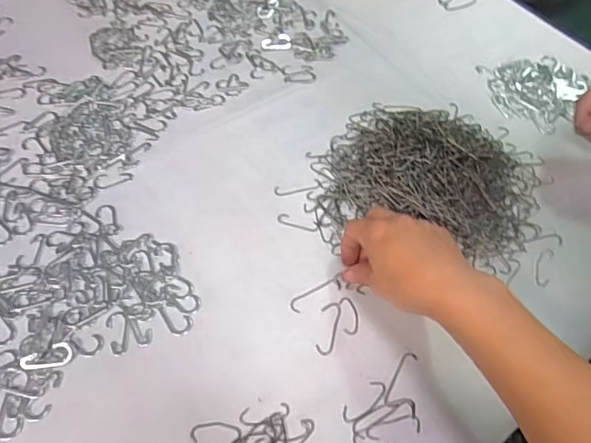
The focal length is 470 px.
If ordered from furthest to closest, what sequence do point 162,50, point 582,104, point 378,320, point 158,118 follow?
point 162,50
point 158,118
point 582,104
point 378,320

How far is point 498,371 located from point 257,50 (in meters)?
0.447

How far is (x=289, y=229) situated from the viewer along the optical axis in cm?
43.6

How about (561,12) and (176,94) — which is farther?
(561,12)

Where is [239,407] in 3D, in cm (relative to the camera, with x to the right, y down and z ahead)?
(-4.2, 13.9, 35.0)

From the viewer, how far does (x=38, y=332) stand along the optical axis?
373mm

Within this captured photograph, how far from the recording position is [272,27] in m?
0.589

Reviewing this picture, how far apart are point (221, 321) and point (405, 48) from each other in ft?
1.340

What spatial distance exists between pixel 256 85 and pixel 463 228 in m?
0.278

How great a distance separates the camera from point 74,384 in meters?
0.356

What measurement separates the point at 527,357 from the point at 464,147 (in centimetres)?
24.9

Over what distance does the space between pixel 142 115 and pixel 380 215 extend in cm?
28.9

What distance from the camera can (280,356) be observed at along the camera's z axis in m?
0.373

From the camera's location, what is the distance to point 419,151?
46.1 cm

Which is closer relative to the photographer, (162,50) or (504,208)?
(504,208)

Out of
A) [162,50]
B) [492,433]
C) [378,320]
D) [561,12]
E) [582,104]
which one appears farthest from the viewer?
[561,12]

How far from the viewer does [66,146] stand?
1.553 feet

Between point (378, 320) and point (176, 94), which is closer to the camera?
point (378, 320)

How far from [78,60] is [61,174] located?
0.168 m

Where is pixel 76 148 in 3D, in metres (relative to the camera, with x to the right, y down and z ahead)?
(-0.221, -0.074, 0.473)

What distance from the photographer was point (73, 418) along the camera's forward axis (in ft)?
1.126

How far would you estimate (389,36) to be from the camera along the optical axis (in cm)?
59.3

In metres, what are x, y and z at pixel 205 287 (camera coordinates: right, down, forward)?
(-0.077, 0.057, 0.402)
